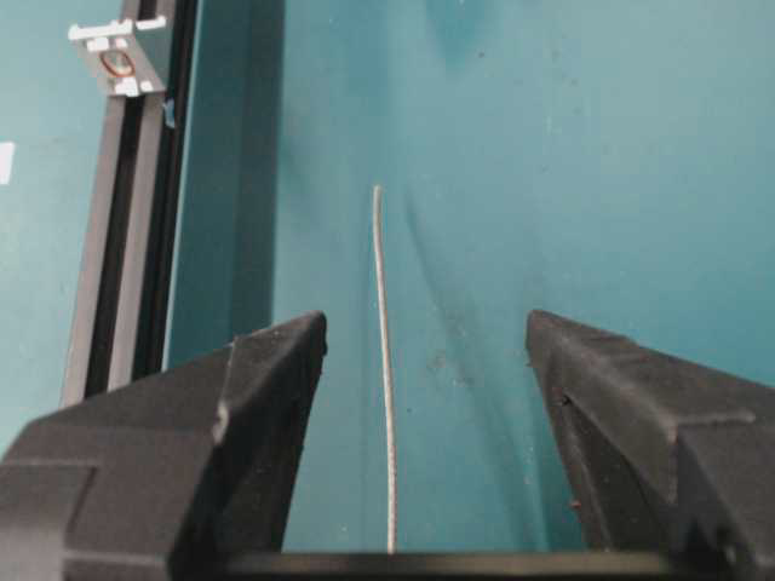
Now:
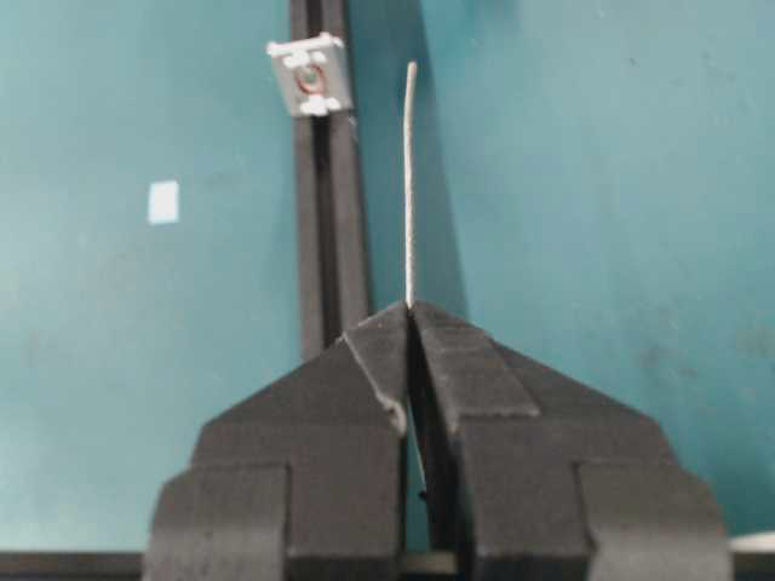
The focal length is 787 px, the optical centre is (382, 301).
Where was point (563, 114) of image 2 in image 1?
[397, 105]
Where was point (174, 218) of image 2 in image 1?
[7, 180]
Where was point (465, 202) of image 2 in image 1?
[287, 188]
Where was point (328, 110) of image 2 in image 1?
[142, 92]
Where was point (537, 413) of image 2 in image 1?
on the gripper
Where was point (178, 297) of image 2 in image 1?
[0, 261]
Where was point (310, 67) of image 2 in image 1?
[115, 52]
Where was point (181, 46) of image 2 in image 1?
out of view
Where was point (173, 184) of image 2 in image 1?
[10, 145]
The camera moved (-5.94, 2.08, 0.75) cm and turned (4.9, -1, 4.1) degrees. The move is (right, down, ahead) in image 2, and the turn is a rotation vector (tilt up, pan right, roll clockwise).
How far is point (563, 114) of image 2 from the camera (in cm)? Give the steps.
Match in image 1: (397, 105)
Lens distortion: small
Corrected for the turn = (397, 105) rotated by (-4.9, 1, -4.1) degrees = (399, 174)
Parallax in x = 399 - 563 = -164 px
Pixels from centre = 399 - 382 = 17 px
Depth = (focal length * move right - pixels from centre * move ahead) / parallax = (787 * (-5.94) - 17 * 0.75) / (-164) = (-4674.78 - 12.75) / (-164) = -4687.53 / (-164) = 28.6 cm
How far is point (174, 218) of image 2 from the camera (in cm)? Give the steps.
Match in image 1: (7, 180)
Lens distortion: small
Corrected for the turn = (7, 180) rotated by (-4.9, 1, -4.1) degrees = (21, 275)
Parallax in x = 21 - 174 = -153 px
Pixels from centre = 21 - 382 = -361 px
Depth = (focal length * move right - pixels from centre * move ahead) / parallax = (787 * (-5.94) - (-361) * 0.75) / (-153) = (-4674.78 - (-270.75)) / (-153) = -4404.03 / (-153) = 28.8 cm
